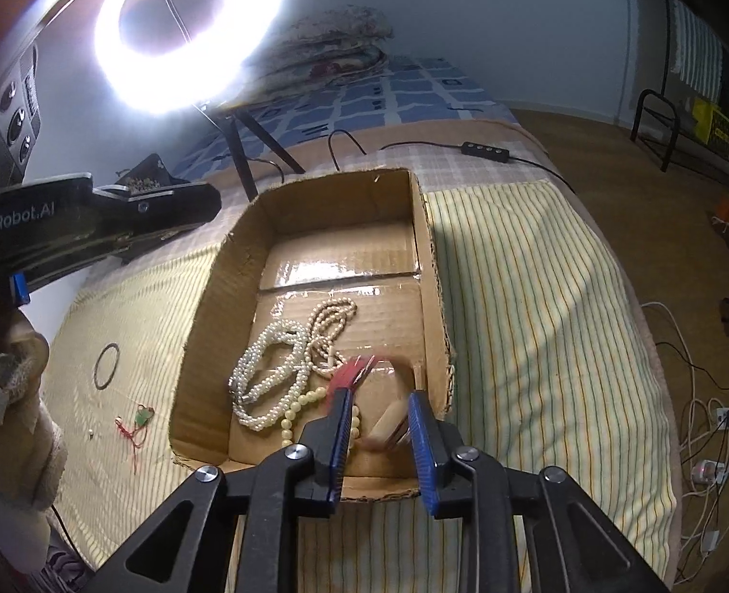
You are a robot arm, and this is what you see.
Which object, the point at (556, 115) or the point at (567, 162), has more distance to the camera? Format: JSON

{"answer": "point at (556, 115)"}

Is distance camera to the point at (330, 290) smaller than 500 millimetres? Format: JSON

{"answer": true}

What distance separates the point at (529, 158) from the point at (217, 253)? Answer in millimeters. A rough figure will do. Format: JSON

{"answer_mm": 409}

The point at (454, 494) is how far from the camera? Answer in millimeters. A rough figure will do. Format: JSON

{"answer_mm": 61}

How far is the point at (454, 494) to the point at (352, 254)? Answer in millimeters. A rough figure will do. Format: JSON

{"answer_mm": 238}

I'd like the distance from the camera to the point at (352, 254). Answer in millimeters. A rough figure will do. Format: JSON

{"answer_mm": 279}

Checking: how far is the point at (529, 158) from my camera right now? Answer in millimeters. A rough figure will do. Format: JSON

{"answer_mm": 341}

